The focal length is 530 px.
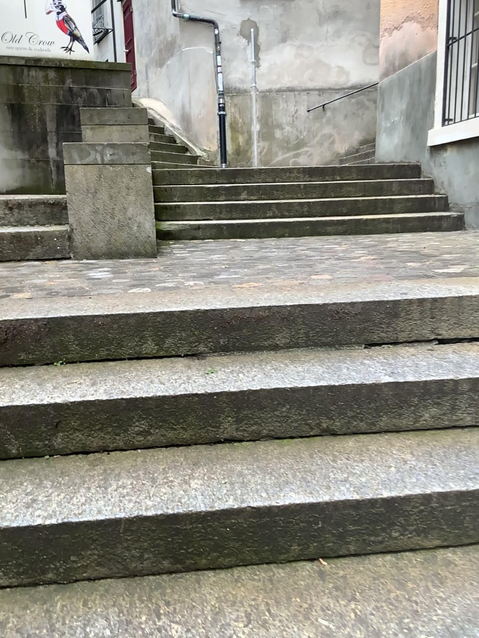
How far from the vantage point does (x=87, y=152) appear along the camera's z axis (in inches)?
121

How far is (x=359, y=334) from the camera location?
1.85 metres

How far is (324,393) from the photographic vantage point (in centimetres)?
155

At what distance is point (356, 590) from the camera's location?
1.21 metres

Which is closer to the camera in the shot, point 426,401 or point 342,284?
point 426,401

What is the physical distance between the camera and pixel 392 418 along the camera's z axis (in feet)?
5.20

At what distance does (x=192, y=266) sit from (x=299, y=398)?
1.29m

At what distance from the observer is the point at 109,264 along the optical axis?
2.81 meters

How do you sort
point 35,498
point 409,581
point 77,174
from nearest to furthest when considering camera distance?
point 409,581
point 35,498
point 77,174

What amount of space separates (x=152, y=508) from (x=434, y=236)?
311cm

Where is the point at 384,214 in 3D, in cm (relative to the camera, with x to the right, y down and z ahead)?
(125, -84, 459)

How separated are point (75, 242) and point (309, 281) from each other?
5.23 ft

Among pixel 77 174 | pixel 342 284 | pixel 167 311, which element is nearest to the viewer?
pixel 167 311

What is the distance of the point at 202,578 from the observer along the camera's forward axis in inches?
49.8

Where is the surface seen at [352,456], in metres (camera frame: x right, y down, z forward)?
(0.31, 0.40, 1.47)

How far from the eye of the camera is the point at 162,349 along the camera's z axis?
1.79 m

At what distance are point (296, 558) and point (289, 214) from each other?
147 inches

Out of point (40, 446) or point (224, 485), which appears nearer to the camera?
point (224, 485)

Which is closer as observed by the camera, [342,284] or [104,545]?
[104,545]

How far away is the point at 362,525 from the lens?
4.30 ft

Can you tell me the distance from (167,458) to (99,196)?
2042 millimetres

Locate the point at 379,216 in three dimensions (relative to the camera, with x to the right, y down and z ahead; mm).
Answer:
(1201, -813, 4555)

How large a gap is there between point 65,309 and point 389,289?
1.16m
